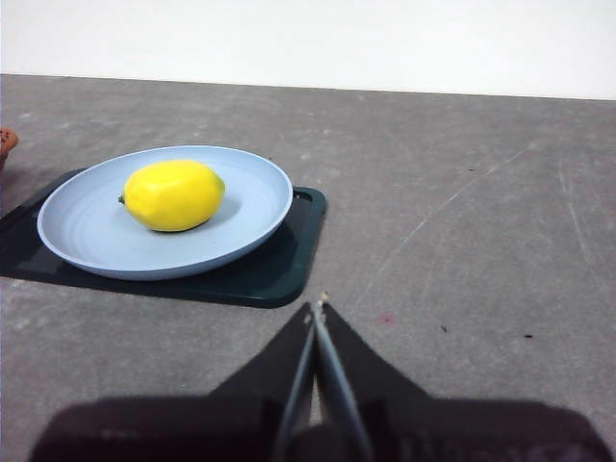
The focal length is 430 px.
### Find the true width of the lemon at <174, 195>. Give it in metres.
Somewhere near 0.076 metres.

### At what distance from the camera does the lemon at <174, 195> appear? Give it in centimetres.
It's 32.5 centimetres away.

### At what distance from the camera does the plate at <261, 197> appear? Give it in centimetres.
39.3 centimetres.

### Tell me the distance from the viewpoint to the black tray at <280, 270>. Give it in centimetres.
Roughly 32.3 centimetres from the viewpoint.

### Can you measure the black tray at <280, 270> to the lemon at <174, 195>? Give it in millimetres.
Estimated: 97 millimetres.

